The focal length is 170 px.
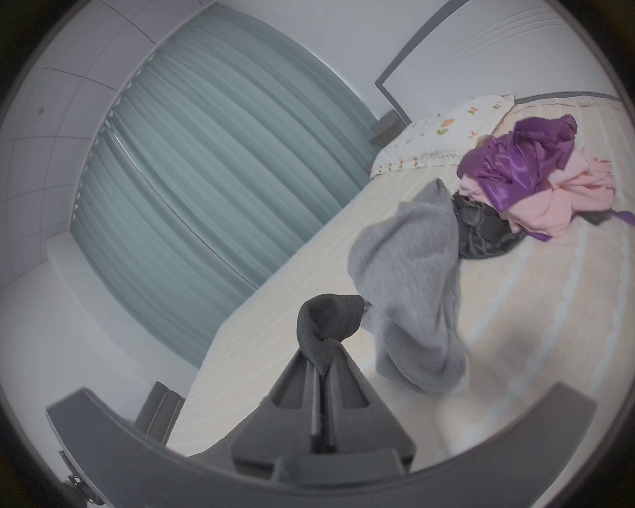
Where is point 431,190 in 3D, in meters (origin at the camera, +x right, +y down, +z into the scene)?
(0.193, -0.106, 0.245)

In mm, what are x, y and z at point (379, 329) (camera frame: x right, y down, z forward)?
(69, 82, 171)

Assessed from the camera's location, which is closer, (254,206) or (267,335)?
(267,335)

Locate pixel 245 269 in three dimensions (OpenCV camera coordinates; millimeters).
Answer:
(-600, 127, 1381)

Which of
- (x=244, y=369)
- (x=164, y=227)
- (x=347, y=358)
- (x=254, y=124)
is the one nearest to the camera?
(x=347, y=358)

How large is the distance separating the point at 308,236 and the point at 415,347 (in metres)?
1.25

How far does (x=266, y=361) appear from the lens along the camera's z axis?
0.39 m

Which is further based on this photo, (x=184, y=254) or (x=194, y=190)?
(x=184, y=254)

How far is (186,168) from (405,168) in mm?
1511

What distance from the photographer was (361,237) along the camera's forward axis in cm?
22.6

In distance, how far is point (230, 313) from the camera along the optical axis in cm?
149.9

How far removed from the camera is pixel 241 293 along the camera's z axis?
1.45 m

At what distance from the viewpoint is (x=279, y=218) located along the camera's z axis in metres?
1.28

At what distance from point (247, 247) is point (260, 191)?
17.88 inches

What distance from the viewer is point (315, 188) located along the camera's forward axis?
4.068 feet

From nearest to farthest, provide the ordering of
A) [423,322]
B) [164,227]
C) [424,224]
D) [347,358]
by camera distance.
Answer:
[347,358] → [423,322] → [424,224] → [164,227]

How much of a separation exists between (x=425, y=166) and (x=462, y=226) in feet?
1.46

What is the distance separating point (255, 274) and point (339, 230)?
3.113ft

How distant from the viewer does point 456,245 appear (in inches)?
7.72

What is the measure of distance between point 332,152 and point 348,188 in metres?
0.30

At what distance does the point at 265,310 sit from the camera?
695 mm

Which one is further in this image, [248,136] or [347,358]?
[248,136]

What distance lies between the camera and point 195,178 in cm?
110.3
